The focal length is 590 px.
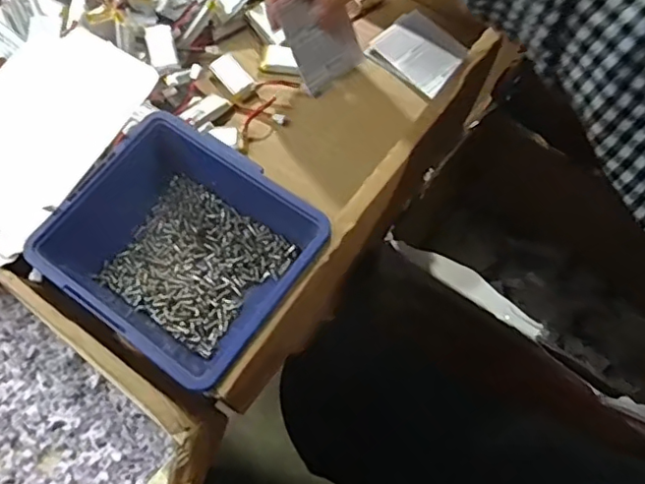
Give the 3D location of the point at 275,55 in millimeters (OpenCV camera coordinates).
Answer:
(-36, -142, 446)

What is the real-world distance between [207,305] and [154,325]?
0.04m

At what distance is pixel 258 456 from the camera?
107.3 centimetres

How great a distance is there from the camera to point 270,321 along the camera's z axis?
325 millimetres

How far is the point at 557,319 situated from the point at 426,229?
0.890 feet

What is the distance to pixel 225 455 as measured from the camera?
41.28 inches

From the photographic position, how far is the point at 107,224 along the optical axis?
37.8 cm

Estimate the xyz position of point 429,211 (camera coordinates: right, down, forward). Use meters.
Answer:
(0.186, -0.054, 1.025)

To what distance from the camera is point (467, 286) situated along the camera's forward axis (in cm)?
77.2

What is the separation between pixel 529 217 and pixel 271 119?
713 millimetres

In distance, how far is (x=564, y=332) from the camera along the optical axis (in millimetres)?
1011

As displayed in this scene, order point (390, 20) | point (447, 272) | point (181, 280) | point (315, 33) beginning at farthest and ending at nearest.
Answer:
point (447, 272), point (390, 20), point (315, 33), point (181, 280)

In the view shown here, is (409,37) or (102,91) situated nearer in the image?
(102,91)

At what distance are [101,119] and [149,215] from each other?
7.1 centimetres

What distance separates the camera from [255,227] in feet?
1.24

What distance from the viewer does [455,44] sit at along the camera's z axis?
0.45 meters

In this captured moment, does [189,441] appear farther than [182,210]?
No

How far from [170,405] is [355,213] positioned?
0.15 metres

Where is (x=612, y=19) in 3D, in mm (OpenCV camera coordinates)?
(141, -109, 289)

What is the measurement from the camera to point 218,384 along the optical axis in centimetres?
31.0

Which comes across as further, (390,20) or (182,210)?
(390,20)

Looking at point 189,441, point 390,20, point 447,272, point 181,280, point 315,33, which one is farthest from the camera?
point 447,272

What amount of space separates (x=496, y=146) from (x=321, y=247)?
74.9 centimetres
